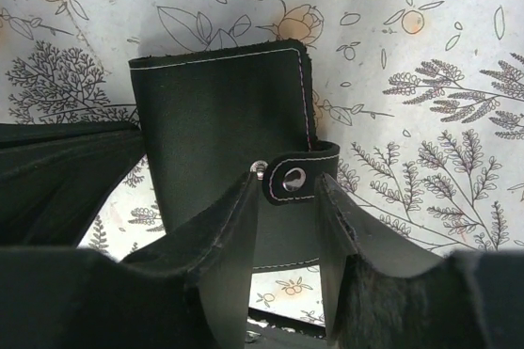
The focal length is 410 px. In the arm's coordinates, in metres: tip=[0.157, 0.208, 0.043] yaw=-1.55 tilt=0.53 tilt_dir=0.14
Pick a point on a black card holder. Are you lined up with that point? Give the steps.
Black card holder: at (224, 100)
Where the gripper would land: (288, 170)
Gap right in the image: about -0.026 m
Gap up in the image: about 0.025 m
Image right, in the arm's axes = (cos(yaw), sin(yaw)) = (cos(-1.55), sin(-1.55)) = (0.021, -1.000)
Image up, in the arm's axes = (-sin(yaw), cos(yaw)) = (1.000, 0.021)
Move = gap right * image right + gap up * image up = -0.026 * (0.021, -1.000) + 0.025 * (1.000, 0.021) = (0.024, 0.027) m
Target = tip + move = (0.157, 0.208) + (0.024, 0.027) = (0.181, 0.235) m
Length of the move = sqrt(0.024^2 + 0.027^2) = 0.036 m
Lined up (within 0.02 m)? 0.036 >= 0.02, so no
